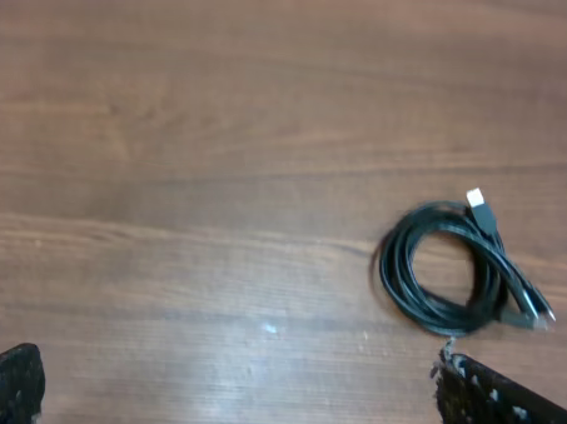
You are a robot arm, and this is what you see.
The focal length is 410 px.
Are my finger tips less than 16 cm off from the coil at [502, 275]? Answer in JSON.
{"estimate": false}
